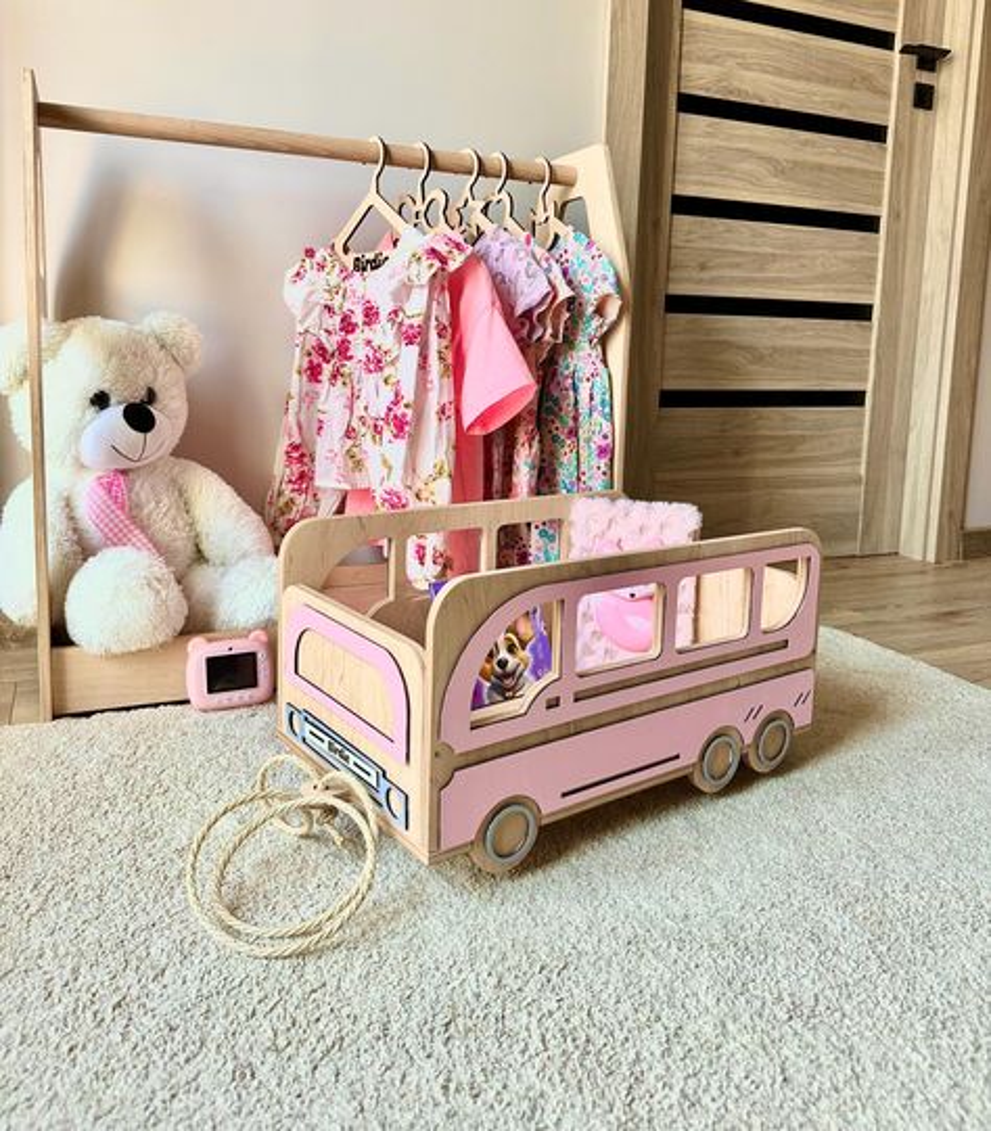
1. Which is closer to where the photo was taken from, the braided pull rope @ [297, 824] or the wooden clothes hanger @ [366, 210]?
braided pull rope
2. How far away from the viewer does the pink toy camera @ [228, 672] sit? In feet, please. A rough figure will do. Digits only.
6
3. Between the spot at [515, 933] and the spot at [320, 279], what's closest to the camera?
spot at [515, 933]
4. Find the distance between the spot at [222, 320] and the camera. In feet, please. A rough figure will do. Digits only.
7
